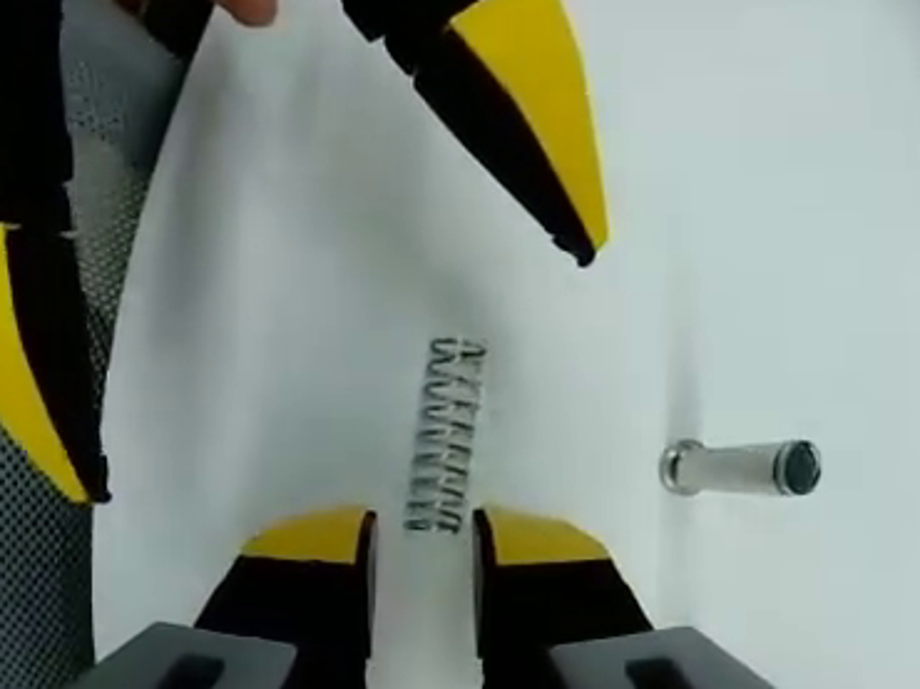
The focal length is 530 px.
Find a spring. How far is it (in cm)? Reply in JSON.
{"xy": [453, 371], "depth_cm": 14.5}
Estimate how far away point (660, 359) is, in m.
0.143
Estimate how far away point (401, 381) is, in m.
0.146
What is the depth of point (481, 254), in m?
0.157
